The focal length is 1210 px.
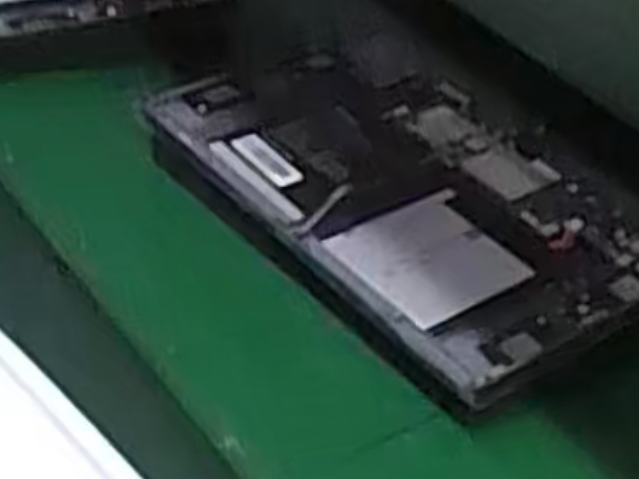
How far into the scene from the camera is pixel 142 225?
590 mm

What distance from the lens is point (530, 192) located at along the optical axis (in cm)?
61.1

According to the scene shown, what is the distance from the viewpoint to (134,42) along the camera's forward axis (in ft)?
2.283

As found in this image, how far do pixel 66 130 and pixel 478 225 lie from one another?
0.224 meters

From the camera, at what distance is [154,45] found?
0.694 meters

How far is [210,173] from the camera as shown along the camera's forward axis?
0.609 meters

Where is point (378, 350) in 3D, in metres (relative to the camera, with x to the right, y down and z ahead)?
(0.027, 0.050, 0.536)

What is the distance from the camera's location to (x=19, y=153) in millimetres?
633

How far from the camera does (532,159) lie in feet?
2.050

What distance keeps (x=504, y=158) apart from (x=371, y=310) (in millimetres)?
136

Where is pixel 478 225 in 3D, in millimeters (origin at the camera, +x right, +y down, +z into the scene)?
(77, -7, 583)

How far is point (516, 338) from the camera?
521 mm

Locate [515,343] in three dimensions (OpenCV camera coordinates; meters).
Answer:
(0.085, 0.045, 0.517)

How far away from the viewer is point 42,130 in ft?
2.122
